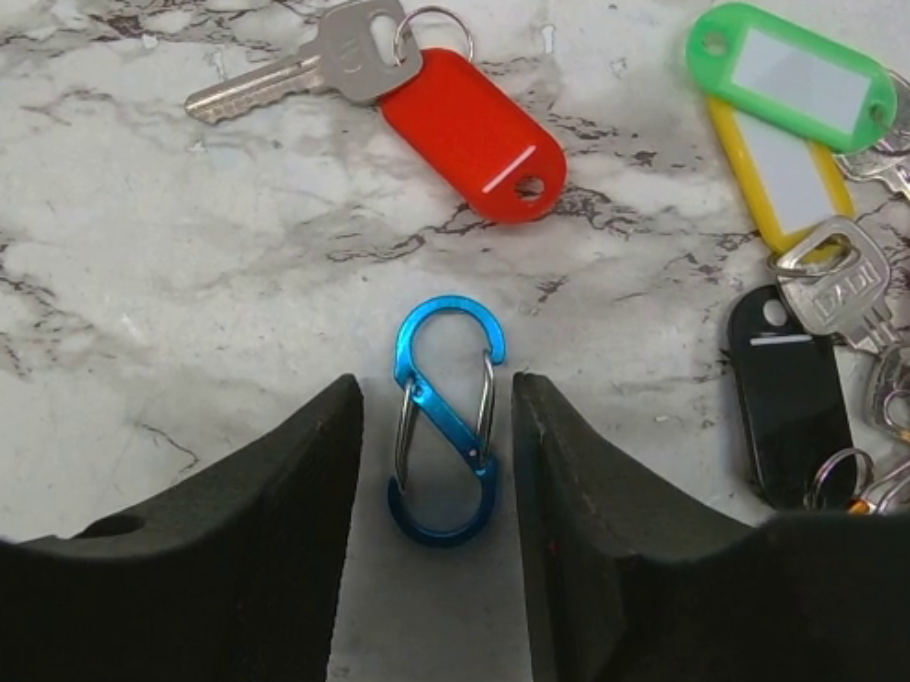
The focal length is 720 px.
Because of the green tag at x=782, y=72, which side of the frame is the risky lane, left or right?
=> right
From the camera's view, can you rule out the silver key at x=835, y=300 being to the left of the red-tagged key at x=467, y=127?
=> yes
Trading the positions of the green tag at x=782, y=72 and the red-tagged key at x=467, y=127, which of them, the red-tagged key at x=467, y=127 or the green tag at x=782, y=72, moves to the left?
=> the green tag
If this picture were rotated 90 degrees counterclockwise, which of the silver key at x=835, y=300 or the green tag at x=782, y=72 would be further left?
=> the green tag
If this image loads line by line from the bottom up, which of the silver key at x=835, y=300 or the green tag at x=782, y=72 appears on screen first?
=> the silver key
